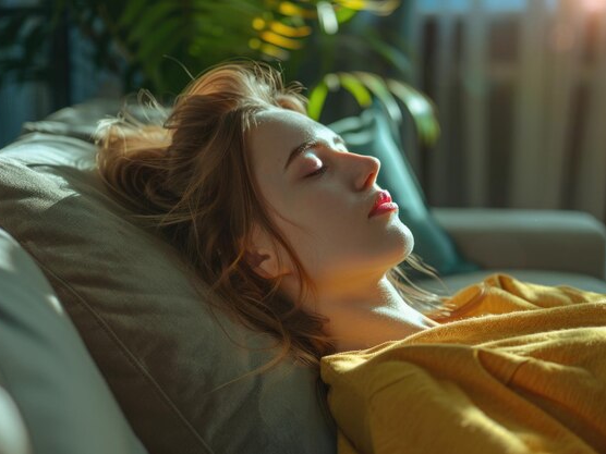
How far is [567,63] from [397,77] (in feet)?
1.95

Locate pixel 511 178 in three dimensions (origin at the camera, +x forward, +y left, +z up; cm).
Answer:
(331, -77, 18)

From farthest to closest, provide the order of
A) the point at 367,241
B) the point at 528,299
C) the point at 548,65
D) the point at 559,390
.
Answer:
the point at 548,65 > the point at 528,299 > the point at 367,241 > the point at 559,390

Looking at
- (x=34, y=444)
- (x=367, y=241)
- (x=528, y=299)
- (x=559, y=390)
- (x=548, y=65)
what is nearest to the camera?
(x=34, y=444)

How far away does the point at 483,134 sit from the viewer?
329 centimetres

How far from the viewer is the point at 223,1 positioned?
2242 millimetres

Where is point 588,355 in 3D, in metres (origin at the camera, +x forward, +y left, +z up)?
(0.94, -0.30, -0.13)

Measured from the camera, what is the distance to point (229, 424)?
0.94 metres

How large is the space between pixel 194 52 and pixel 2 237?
148 cm

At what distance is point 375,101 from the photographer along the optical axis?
86.8 inches

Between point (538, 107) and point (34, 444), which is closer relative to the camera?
point (34, 444)

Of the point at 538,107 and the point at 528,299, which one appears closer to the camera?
the point at 528,299

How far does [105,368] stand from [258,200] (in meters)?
0.33

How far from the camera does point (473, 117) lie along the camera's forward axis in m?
3.27

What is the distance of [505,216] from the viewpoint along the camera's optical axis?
212cm

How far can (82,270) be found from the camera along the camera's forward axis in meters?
0.94

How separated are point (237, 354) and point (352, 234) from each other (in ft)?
0.77

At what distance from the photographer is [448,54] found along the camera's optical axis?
3262mm

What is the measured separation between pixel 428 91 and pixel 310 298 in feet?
7.54

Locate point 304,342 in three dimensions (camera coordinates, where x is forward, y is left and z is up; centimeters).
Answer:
(112, 0, -14)

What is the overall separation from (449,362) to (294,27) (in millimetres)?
1705

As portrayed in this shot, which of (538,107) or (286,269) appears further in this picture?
(538,107)

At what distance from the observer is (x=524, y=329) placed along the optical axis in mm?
1051
